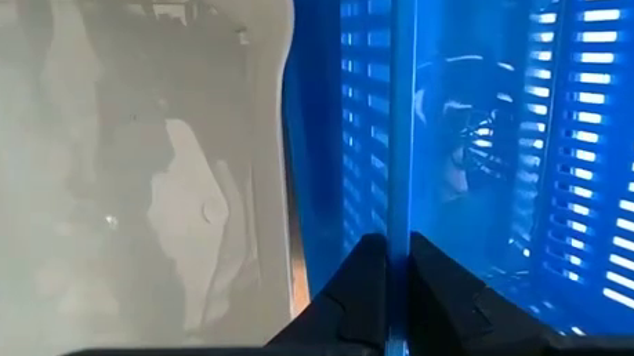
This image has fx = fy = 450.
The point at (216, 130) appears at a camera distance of eight inches.
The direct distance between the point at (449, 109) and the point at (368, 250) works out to five inches.
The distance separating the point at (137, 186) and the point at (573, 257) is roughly eight inches.
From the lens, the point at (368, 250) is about four inches away.
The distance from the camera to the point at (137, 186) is eight inches.
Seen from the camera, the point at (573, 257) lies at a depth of eight inches.
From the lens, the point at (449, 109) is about eight inches away.
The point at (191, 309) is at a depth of eight inches.
